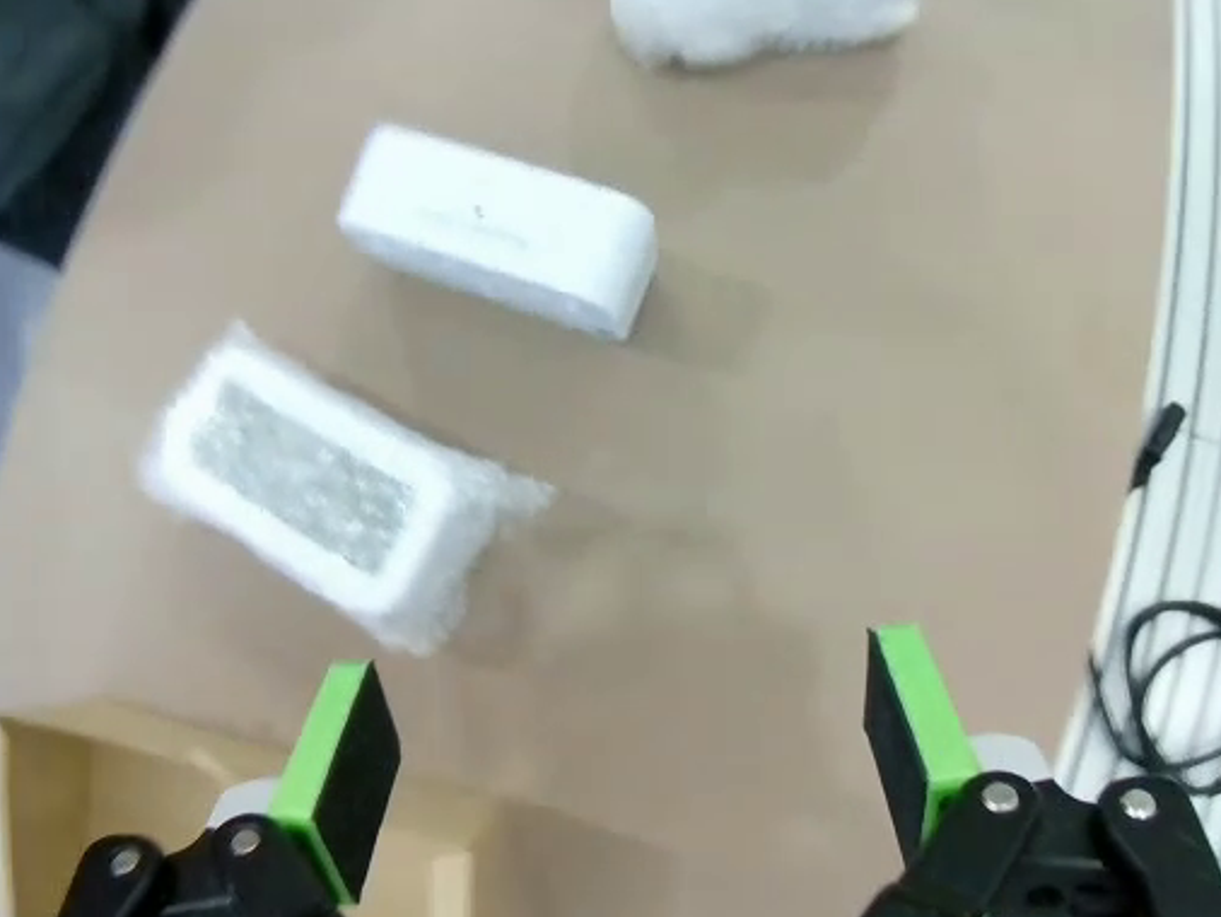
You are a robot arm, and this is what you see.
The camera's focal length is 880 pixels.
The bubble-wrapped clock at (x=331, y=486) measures 0.081 m across.
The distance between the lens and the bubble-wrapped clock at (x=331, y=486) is 0.358 m.
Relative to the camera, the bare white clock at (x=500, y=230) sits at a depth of 0.353 m.
